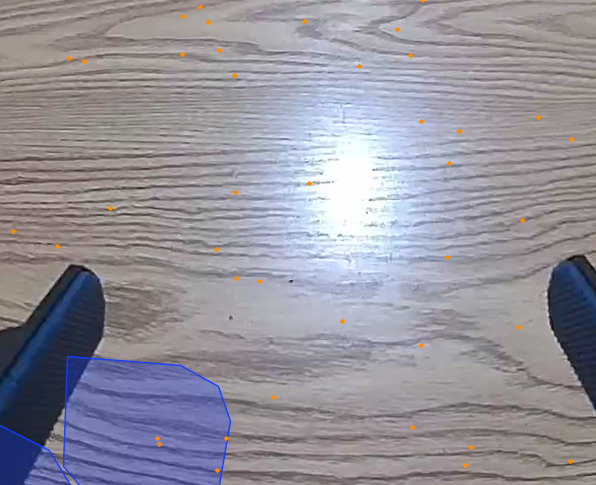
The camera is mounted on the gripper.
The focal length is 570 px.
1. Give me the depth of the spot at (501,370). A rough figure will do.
21 centimetres
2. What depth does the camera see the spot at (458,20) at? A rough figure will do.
30 centimetres
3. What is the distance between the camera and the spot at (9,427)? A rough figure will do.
8 centimetres
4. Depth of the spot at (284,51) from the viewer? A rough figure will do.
30 centimetres
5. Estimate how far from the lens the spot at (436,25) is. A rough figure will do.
30 centimetres
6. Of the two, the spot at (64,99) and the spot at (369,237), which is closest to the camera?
The spot at (369,237)
